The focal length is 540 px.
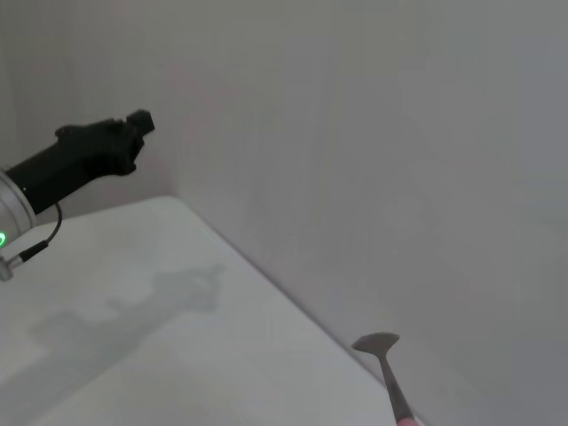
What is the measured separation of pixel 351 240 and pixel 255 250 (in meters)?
0.192

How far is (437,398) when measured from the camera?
519 mm

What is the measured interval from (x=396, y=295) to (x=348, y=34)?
9.79 inches

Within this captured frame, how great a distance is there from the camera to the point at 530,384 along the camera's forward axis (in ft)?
1.432

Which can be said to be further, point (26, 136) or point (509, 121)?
point (26, 136)

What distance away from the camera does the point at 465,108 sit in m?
0.411

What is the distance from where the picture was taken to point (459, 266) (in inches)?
17.93

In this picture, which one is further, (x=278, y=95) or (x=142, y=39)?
(x=142, y=39)

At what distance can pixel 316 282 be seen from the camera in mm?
626

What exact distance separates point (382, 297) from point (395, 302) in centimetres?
1.7

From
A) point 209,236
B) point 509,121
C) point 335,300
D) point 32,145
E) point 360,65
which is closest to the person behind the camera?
point 509,121

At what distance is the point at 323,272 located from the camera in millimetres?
610

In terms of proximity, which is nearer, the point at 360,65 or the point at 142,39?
the point at 360,65

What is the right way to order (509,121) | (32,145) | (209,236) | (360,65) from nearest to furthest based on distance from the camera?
(509,121), (360,65), (209,236), (32,145)

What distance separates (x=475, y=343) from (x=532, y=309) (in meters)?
0.065

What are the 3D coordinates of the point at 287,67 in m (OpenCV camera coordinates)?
(-0.003, -0.153, 0.561)

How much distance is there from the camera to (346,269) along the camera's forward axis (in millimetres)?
574

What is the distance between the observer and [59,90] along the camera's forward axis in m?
1.084

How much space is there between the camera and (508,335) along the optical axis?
0.441m

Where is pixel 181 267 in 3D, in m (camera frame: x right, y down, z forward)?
(-0.140, 0.069, 0.695)

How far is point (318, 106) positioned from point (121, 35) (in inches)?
16.99

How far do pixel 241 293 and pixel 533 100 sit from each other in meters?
0.413

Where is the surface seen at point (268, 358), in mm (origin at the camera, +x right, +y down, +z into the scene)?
(-23, 156, 584)
